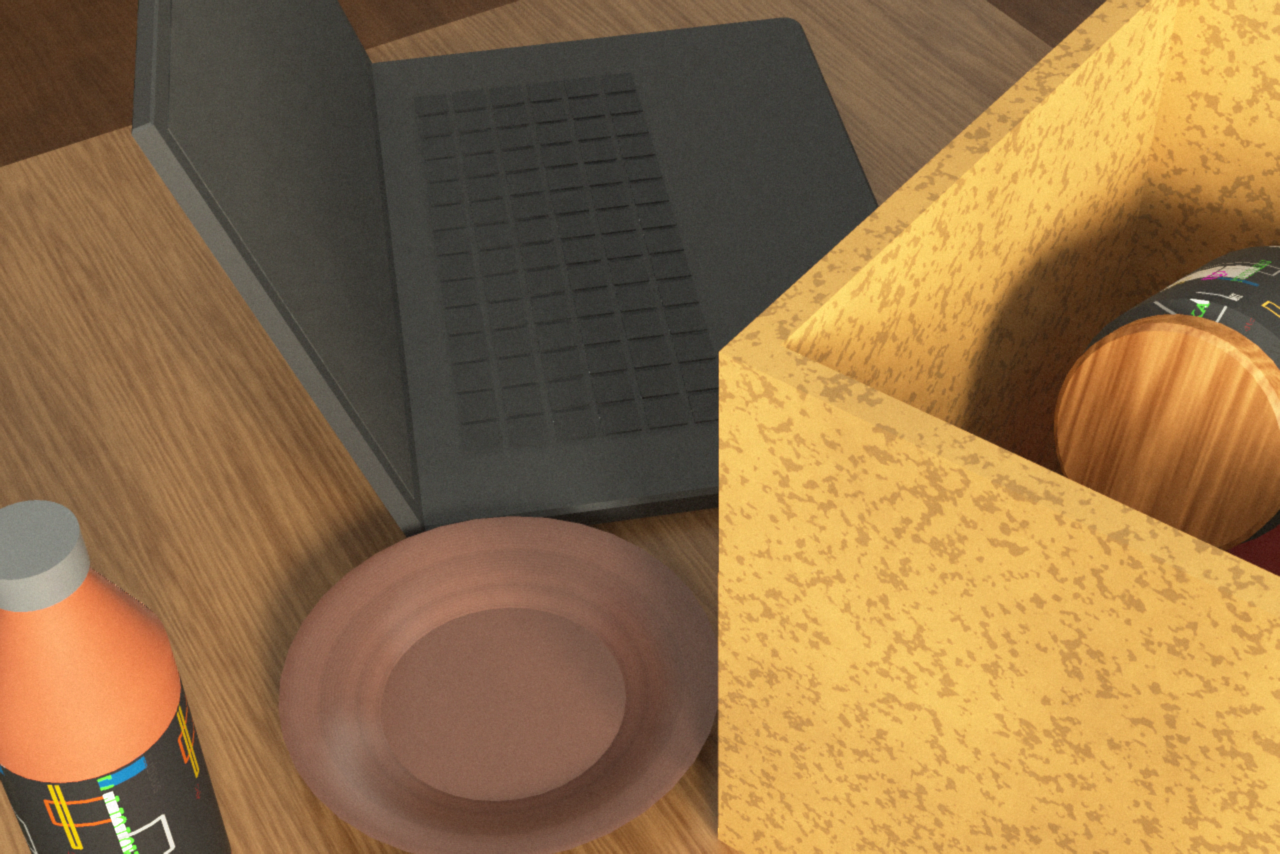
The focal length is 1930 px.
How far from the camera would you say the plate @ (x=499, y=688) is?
703 mm

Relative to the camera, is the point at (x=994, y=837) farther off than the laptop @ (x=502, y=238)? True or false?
false

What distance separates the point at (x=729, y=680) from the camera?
595 mm

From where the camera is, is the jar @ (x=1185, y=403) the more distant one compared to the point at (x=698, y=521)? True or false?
false

